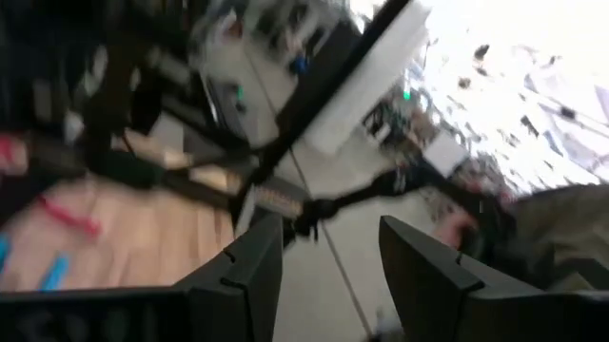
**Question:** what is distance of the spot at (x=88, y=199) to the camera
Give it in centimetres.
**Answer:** approximately 57.9 cm

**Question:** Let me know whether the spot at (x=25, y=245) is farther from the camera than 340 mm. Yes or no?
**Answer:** yes

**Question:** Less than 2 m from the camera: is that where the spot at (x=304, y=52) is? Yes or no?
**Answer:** no

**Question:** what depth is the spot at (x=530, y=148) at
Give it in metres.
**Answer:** approximately 4.254 m

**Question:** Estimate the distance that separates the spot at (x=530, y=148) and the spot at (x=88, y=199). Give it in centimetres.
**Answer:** approximately 511.0 cm

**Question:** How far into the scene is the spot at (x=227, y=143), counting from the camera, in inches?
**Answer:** approximately 40.0 in

